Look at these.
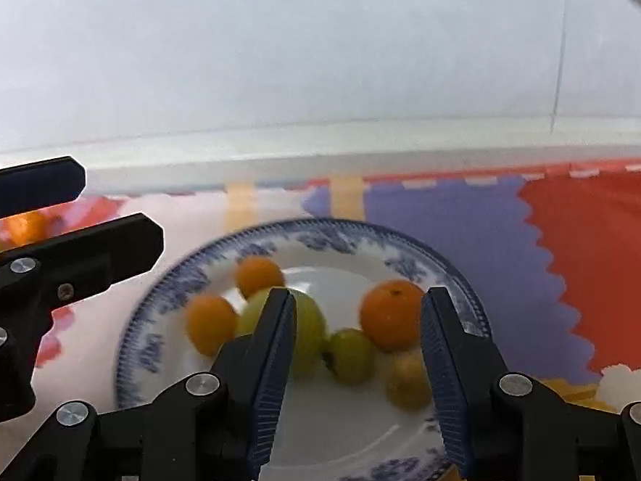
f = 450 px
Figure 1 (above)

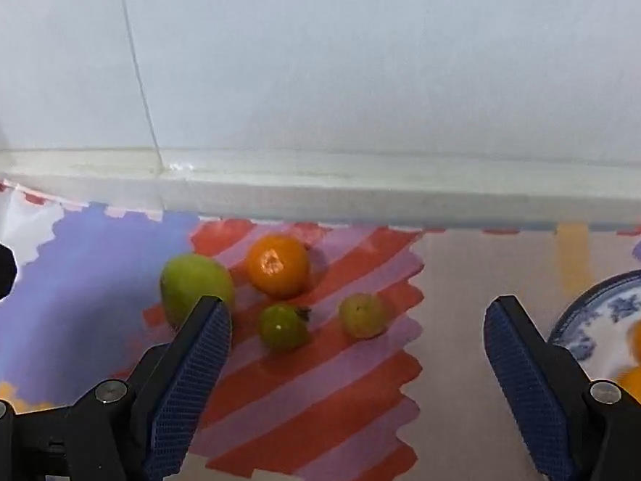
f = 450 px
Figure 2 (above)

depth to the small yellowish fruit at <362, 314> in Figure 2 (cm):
24.2
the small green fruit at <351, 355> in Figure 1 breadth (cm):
2.6
